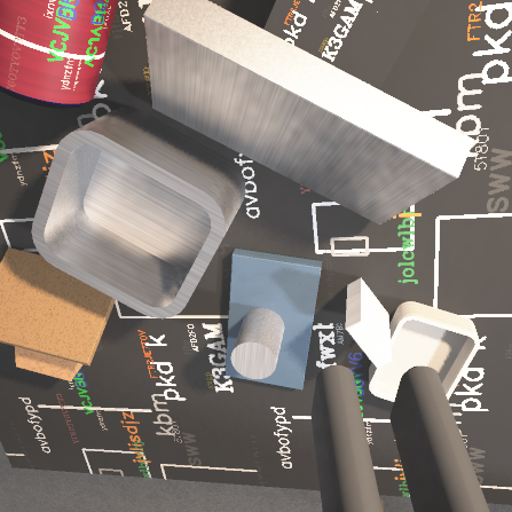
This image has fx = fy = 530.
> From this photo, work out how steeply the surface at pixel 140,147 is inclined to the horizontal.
90°
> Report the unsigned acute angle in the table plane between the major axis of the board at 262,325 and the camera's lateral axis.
86°
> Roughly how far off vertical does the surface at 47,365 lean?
90°
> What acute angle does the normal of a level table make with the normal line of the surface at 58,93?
49°
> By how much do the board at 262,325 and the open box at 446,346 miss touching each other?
4.6 centimetres
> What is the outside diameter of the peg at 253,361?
3.1 centimetres
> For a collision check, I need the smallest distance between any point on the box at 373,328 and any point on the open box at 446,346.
0.4 centimetres
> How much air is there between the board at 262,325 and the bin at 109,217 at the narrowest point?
1.1 centimetres
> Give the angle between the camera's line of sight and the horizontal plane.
61°
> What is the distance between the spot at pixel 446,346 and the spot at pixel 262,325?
13.0 centimetres
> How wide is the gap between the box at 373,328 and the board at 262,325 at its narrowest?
2.0 centimetres
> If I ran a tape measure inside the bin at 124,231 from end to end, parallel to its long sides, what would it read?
9.0 centimetres
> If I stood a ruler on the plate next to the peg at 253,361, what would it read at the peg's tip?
4.1 centimetres
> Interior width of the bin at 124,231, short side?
8.0 centimetres
